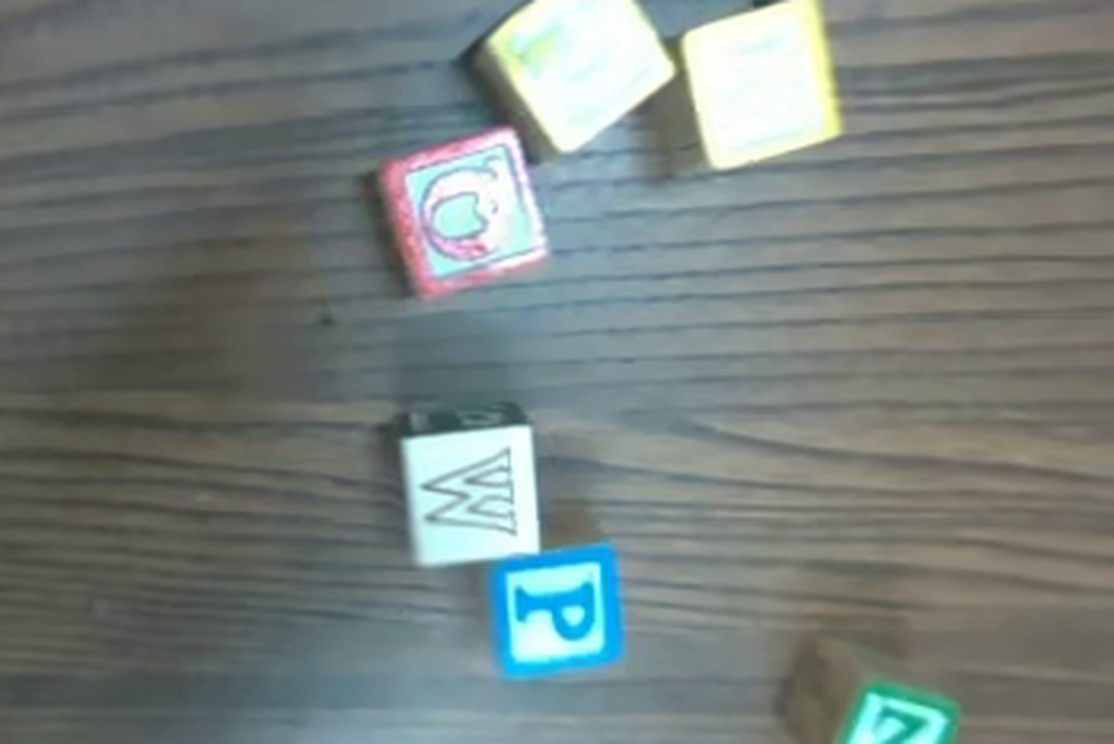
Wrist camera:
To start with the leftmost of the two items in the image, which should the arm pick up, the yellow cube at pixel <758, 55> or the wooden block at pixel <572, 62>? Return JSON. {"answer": "the wooden block"}
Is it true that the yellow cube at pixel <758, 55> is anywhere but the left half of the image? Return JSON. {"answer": "yes"}
